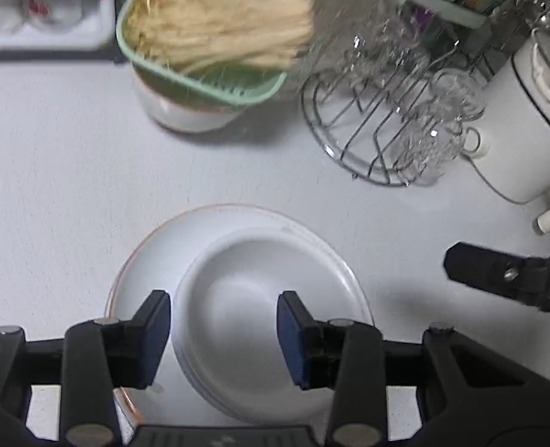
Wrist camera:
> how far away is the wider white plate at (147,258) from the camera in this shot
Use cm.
Approximately 29.1 centimeters.
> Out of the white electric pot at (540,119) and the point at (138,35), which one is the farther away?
The white electric pot at (540,119).
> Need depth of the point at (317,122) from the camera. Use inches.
Approximately 19.0 inches.
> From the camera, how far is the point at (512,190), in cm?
Approximately 55.9 centimeters.
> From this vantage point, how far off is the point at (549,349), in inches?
Approximately 18.8 inches.
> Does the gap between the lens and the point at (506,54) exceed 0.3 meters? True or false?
True.
